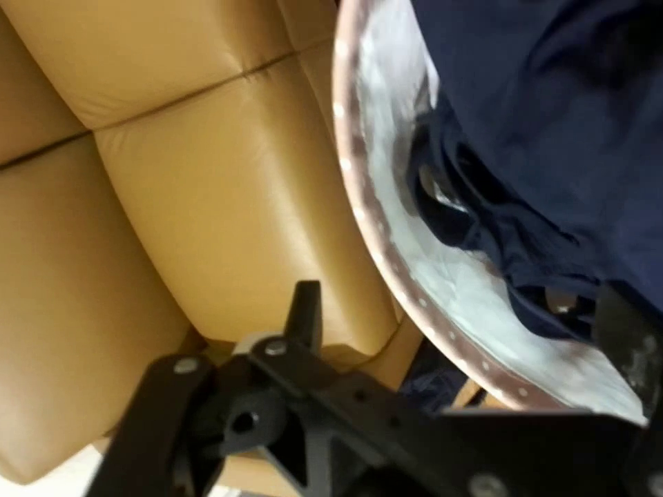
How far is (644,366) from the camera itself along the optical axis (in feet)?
0.422

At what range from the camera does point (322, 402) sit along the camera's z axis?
0.295 ft

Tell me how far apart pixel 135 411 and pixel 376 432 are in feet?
0.150

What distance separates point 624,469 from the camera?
0.074 meters

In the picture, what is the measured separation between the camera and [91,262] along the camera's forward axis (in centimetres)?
83.9

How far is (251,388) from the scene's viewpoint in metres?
0.113

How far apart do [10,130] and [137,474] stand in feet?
2.777

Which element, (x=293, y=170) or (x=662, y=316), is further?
(x=293, y=170)

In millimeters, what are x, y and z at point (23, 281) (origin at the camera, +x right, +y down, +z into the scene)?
(-447, 49, 771)

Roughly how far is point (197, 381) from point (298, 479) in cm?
2.9

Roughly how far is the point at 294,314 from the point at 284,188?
1.806 ft

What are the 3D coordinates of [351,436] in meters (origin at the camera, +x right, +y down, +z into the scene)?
(0.003, 0.031, 0.084)

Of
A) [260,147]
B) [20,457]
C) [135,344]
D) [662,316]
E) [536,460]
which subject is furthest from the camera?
[135,344]

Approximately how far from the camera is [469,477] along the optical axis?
0.070m

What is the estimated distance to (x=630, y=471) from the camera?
2.85 inches

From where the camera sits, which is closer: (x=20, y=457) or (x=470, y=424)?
(x=470, y=424)

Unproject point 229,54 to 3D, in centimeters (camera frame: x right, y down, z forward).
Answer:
(-12.2, -23.5, 62.4)

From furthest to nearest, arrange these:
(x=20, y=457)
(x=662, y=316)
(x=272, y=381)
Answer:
(x=20, y=457), (x=662, y=316), (x=272, y=381)

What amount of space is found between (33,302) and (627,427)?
0.850m

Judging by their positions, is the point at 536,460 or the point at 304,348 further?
the point at 304,348

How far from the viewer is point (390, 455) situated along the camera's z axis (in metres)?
0.078

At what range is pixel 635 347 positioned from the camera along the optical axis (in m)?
0.133

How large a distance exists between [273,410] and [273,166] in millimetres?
572
